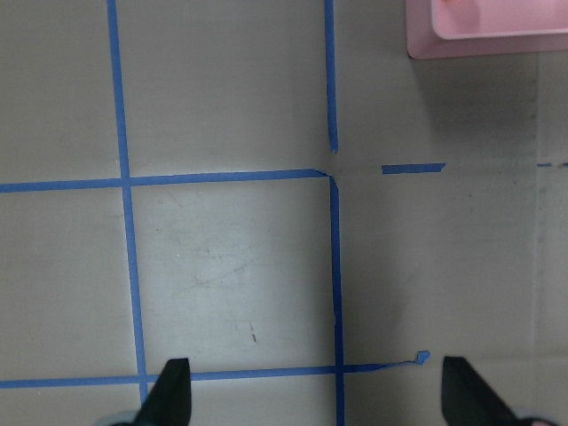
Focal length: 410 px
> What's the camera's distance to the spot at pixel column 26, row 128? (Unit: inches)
Roughly 18.4in
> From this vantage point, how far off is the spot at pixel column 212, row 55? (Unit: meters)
Roughly 0.461m
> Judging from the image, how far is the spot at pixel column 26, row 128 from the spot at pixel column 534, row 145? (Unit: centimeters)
Roughly 58.5cm
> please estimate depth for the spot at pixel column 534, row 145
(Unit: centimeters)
Roughly 47.7cm
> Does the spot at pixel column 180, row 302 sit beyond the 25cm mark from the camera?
Yes
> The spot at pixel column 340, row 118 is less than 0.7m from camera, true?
Yes
